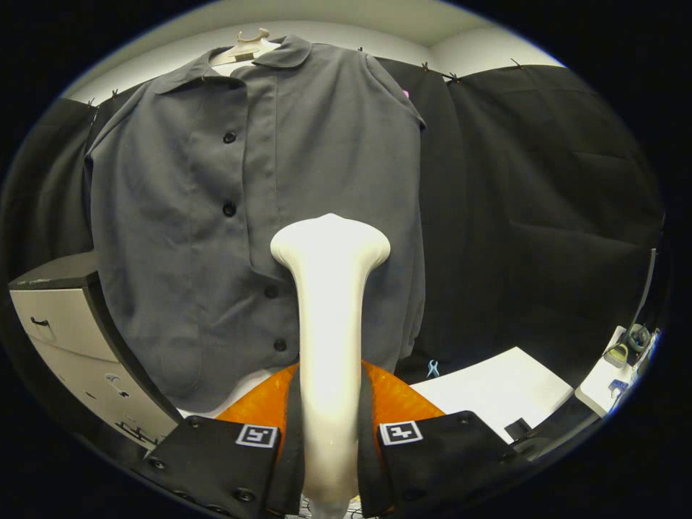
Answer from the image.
Say the depth of the grey shirt at (x=252, y=216).
a: 37.0 centimeters
b: 23.4 centimeters
c: 92.3 centimeters
d: 58.4 centimeters
Answer: b: 23.4 centimeters
Tell me the distance from the viewpoint to the garment steamer at (x=330, y=339).
a: 5.8 centimeters
b: 12.1 centimeters
Answer: b: 12.1 centimeters
What distance separates point (x=413, y=122) from the camera?
a: 13.6 centimeters
b: 23.5 centimeters
Answer: b: 23.5 centimeters
